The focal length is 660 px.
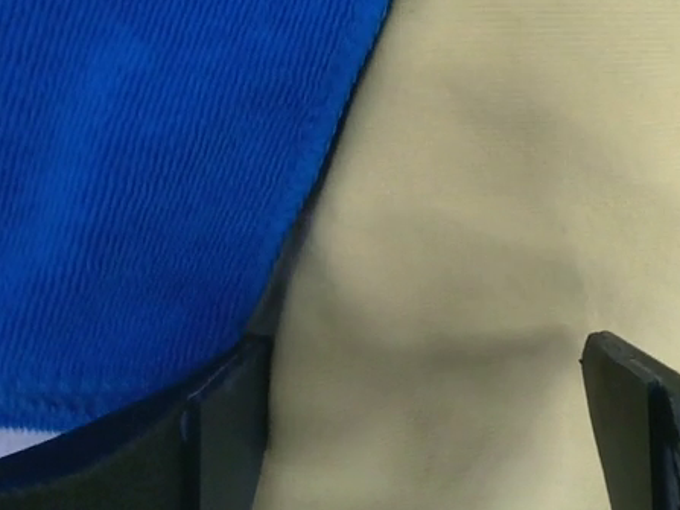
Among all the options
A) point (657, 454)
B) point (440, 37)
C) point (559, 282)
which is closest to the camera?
point (657, 454)

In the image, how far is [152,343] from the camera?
0.14 metres

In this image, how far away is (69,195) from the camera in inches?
4.78

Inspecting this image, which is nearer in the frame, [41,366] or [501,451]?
[41,366]

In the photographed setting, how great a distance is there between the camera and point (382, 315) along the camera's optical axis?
0.457ft

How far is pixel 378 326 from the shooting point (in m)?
0.14

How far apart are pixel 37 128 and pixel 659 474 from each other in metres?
0.11

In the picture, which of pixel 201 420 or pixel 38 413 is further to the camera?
pixel 38 413

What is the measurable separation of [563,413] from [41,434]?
4.47 inches

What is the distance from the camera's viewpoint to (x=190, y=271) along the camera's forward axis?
13.2 centimetres

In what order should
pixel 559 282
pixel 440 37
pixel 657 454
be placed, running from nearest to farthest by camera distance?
pixel 657 454, pixel 440 37, pixel 559 282

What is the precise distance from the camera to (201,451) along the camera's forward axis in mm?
106

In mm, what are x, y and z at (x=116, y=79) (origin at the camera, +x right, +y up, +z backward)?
(-37, 29, -116)

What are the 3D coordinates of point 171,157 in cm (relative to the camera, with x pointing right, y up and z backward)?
(-2.9, 1.7, -12.3)

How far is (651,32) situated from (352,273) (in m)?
0.08

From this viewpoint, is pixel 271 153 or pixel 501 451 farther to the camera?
pixel 501 451

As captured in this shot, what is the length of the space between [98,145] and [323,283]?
48 mm

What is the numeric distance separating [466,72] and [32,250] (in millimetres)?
84

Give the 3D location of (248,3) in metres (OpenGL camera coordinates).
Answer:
(-0.015, 0.043, -0.116)

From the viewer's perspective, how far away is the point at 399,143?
0.13 meters

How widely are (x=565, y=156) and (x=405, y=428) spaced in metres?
0.07

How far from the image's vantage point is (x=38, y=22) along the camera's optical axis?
111 millimetres

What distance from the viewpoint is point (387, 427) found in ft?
0.49
